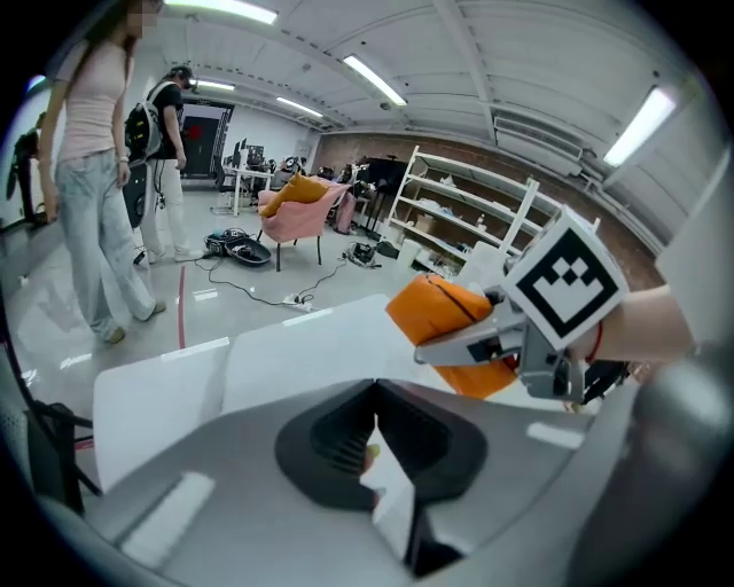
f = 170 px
1. From the camera's viewpoint, is the spot at 374,197 closer in than the pack at 442,317?
no
2. From the camera's viewpoint, is the spot at 376,161 closer in than the spot at 325,204?
no
3. From the camera's viewpoint, is the spot at 289,194 closer in than the spot at 372,172?
yes
4. From the camera's viewpoint, is the spot at 470,216 closer in than the spot at 319,157?
yes
5. What is the Euclidean distance between the pack at 442,317 and the spot at 470,216 in meters? Tell me briefly.
Roughly 3.3 m.
